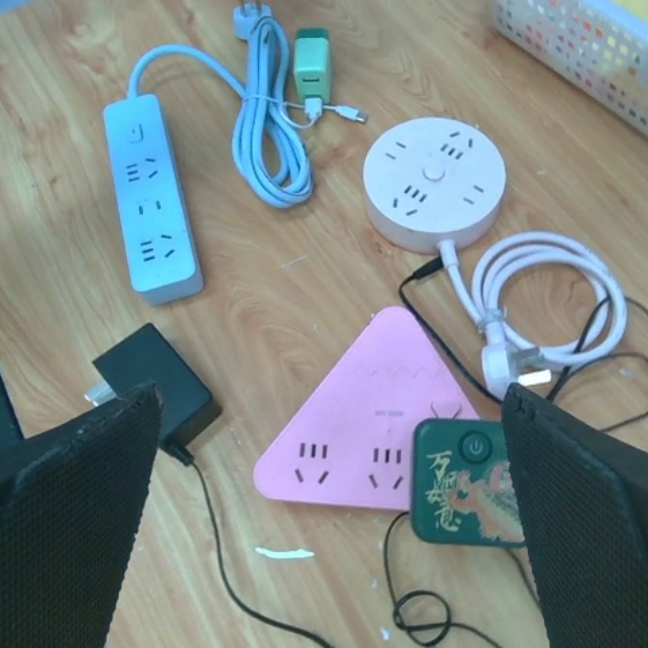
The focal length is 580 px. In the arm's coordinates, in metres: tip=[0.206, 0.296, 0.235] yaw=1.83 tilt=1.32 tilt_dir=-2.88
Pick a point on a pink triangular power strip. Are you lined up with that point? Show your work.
Pink triangular power strip: at (332, 462)
Where the gripper would land if lowered straight down: (349, 509)
Gap right in the image ≈ -0.009 m
Gap up in the image ≈ 0.024 m
Image right, in the arm's axes = (cos(yaw), sin(yaw)) = (cos(1.83), sin(1.83)) = (-0.256, 0.967)
Image up, in the arm's axes = (-sin(yaw), cos(yaw)) = (-0.967, -0.256)
Move = gap right · image right + gap up · image up = -0.009 · (-0.256, 0.967) + 0.024 · (-0.967, -0.256) = (-0.021, -0.015) m
Goal = tip + move = (0.206, 0.296) + (-0.021, -0.015) = (0.185, 0.281) m
Length of the move = √((-0.021)² + (-0.015)²) = 0.026 m
Lined up (within 0.02 m)? 0.026 ≥ 0.02, so no
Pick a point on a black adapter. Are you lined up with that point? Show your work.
Black adapter: at (142, 361)
Where the gripper would land if lowered straight down: (349, 509)
Gap right in the image ≈ -0.129 m
Gap up in the image ≈ 0.087 m
Image right, in the arm's axes = (cos(yaw), sin(yaw)) = (cos(1.83), sin(1.83)) = (-0.256, 0.967)
Image up, in the arm's axes = (-sin(yaw), cos(yaw)) = (-0.967, -0.256)
Move = gap right · image right + gap up · image up = -0.129 · (-0.256, 0.967) + 0.087 · (-0.967, -0.256) = (-0.051, -0.147) m
Goal = tip + move = (0.206, 0.296) + (-0.051, -0.147) = (0.155, 0.149) m
Length of the move = √((-0.051)² + (-0.147)²) = 0.156 m
Lined up (within 0.02 m)? 0.156 ≥ 0.02, so no
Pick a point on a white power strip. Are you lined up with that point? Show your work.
White power strip: at (166, 277)
Where the gripper would land if lowered straight down: (349, 509)
Gap right in the image ≈ -0.123 m
Gap up in the image ≈ 0.148 m
Image right, in the arm's axes = (cos(yaw), sin(yaw)) = (cos(1.83), sin(1.83)) = (-0.256, 0.967)
Image up, in the arm's axes = (-sin(yaw), cos(yaw)) = (-0.967, -0.256)
Move = gap right · image right + gap up · image up = -0.123 · (-0.256, 0.967) + 0.148 · (-0.967, -0.256) = (-0.112, -0.157) m
Goal = tip + move = (0.206, 0.296) + (-0.112, -0.157) = (0.094, 0.139) m
Length of the move = √((-0.112)² + (-0.157)²) = 0.193 m
Lined up (within 0.02 m)? 0.193 ≥ 0.02, so no
